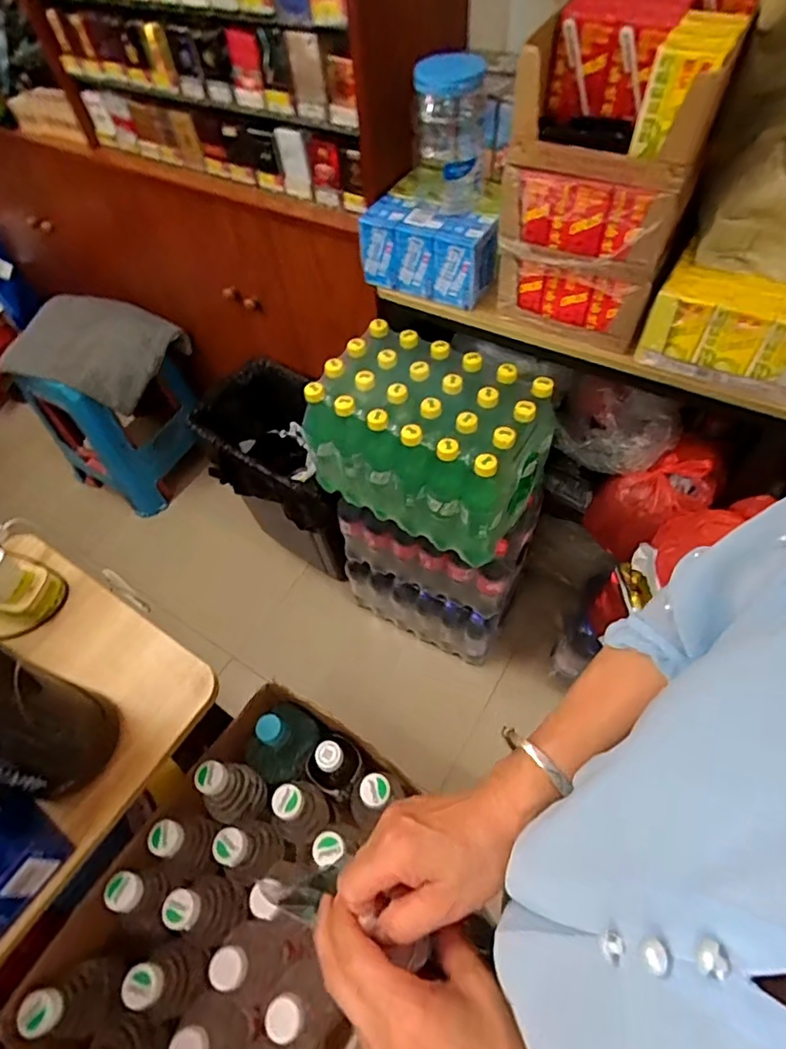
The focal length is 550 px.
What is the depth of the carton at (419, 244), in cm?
85.7
